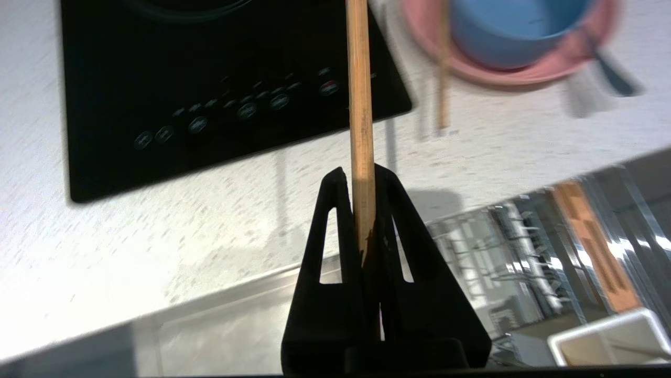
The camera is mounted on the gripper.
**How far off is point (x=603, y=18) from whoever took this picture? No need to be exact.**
From the lens, point (x=603, y=18) is about 30cm away.

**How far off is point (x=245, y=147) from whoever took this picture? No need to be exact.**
From the lens, point (x=245, y=147) is about 30cm away.

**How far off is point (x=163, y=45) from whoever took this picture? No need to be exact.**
From the lens, point (x=163, y=45) is about 34cm away.

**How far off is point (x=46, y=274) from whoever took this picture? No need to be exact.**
From the lens, point (x=46, y=274) is about 29cm away.

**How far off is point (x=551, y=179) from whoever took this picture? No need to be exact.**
From the lens, point (x=551, y=179) is about 28cm away.

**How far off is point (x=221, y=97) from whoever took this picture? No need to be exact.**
From the lens, point (x=221, y=97) is about 32cm away.

